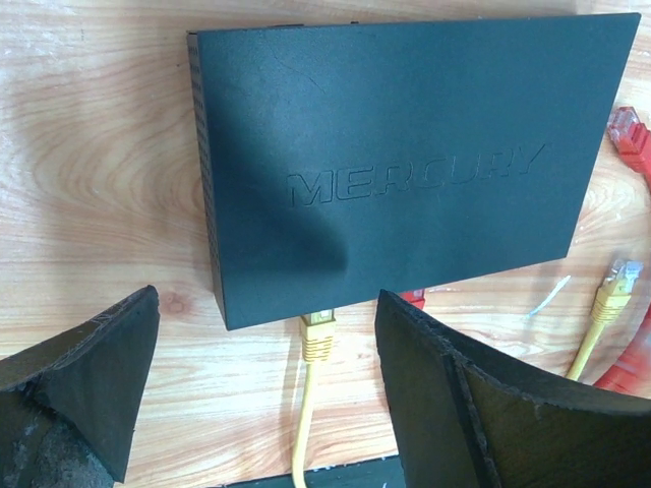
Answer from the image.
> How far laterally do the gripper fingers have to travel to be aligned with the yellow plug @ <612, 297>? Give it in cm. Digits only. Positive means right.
19.7
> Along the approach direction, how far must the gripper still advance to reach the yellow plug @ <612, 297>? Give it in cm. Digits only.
5.5
